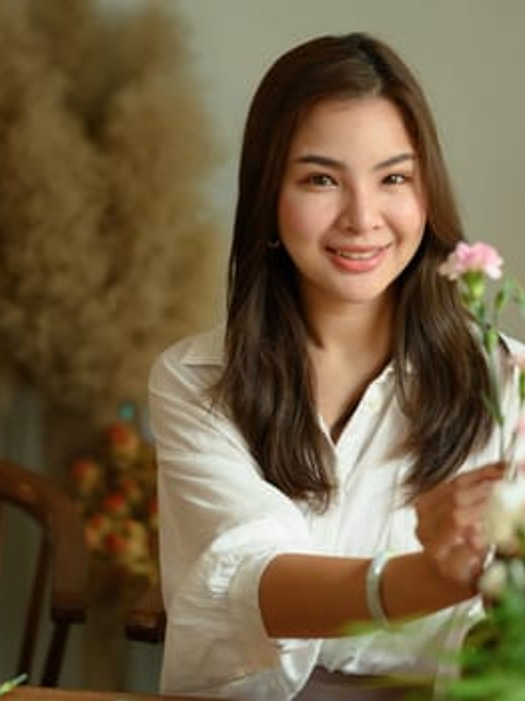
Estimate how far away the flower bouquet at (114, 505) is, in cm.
222.5
